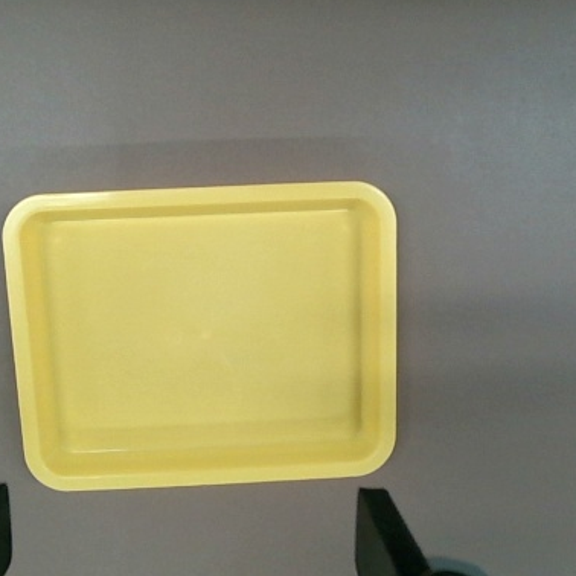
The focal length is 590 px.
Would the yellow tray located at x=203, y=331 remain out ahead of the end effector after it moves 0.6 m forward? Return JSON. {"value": false}
